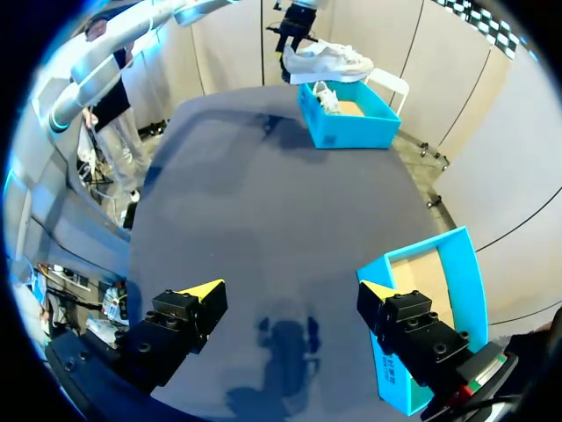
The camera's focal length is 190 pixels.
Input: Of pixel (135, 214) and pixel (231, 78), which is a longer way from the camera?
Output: pixel (231, 78)
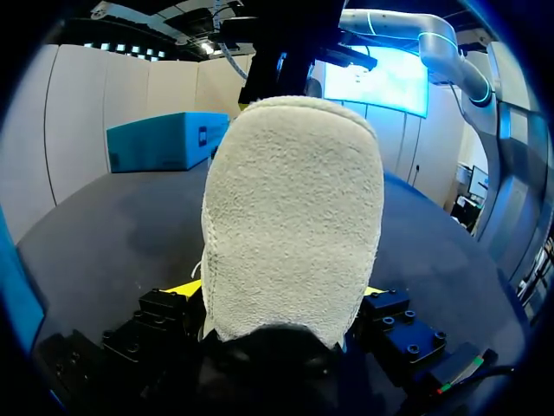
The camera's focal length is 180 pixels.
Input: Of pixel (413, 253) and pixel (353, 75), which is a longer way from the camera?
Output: pixel (353, 75)
